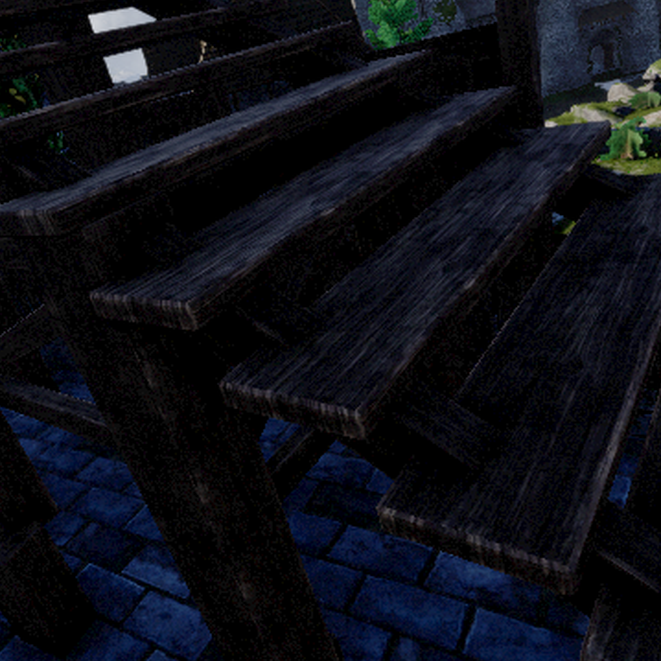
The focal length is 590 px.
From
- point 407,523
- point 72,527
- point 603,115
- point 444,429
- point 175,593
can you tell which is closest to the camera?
point 407,523

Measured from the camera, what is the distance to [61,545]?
169 inches

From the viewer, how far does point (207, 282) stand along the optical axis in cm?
116

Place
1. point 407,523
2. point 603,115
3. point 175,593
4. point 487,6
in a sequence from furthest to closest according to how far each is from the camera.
point 487,6
point 603,115
point 175,593
point 407,523

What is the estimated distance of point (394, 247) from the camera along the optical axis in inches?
61.7

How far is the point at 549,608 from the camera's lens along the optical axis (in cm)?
304

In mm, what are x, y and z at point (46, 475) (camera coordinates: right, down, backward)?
(-2431, 1226, -5074)

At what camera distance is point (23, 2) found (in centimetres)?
204

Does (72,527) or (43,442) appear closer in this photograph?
(72,527)

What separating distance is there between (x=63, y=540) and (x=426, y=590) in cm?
267

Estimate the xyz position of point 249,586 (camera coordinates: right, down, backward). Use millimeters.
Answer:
(-244, 761, -1802)

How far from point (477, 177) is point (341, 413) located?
123cm

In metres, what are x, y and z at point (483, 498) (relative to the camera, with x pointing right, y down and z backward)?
(0.26, 0.29, -1.04)

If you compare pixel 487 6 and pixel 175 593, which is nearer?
pixel 175 593

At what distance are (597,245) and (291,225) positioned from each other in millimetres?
982

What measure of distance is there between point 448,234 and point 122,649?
3133 mm

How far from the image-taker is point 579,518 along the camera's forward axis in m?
0.95

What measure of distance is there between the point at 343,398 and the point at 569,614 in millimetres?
2619

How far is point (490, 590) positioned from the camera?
3.20 metres

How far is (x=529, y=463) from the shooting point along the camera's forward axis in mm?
1081

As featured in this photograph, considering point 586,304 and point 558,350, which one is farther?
point 586,304

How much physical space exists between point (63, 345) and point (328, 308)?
6034 mm

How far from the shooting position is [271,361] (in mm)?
1187
